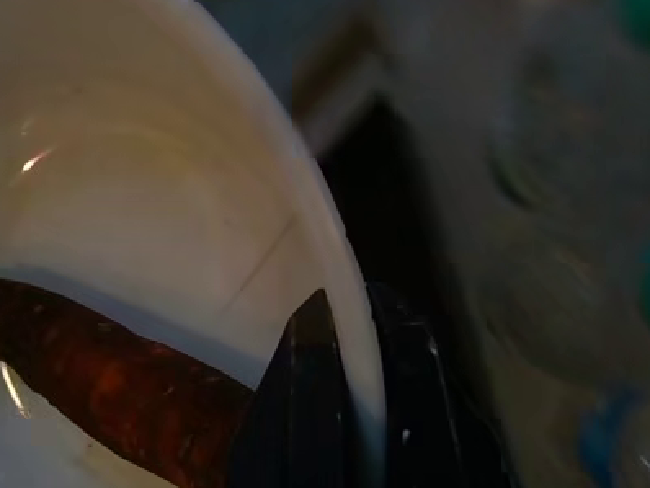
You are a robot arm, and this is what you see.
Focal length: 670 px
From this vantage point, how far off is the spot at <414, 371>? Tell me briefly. Estimated at 7.4 cm.
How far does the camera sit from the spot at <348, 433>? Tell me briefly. About 7.3 cm.
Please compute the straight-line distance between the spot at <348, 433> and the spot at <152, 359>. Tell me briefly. Looks like 6.1 cm.
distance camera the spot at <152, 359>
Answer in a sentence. I'd say 12.3 cm.
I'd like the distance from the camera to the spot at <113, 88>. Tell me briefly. Maybe 12.4 cm.
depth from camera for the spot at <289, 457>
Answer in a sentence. I'd estimate 6.8 cm.
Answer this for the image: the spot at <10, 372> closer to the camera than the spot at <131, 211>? No.
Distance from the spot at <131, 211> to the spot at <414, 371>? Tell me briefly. 8.0 cm or so.
